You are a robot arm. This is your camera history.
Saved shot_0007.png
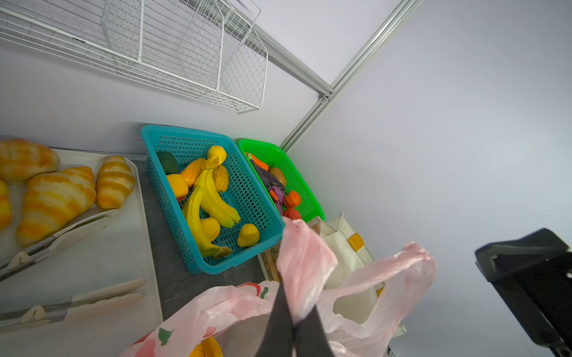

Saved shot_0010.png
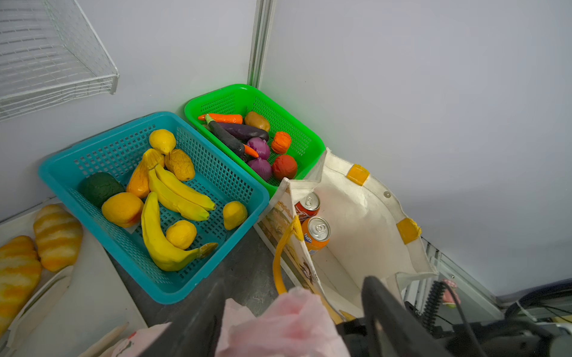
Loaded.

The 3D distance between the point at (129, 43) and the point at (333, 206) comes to 527mm.
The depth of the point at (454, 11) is 372mm.
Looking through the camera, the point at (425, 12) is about 394mm away.
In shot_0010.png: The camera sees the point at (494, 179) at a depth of 458mm.
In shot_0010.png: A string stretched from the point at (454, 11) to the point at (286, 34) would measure 390mm.
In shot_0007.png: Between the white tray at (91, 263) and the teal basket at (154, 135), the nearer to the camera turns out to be the white tray.
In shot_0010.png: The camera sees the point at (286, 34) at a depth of 581mm.
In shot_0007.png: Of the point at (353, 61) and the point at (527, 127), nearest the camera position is the point at (527, 127).
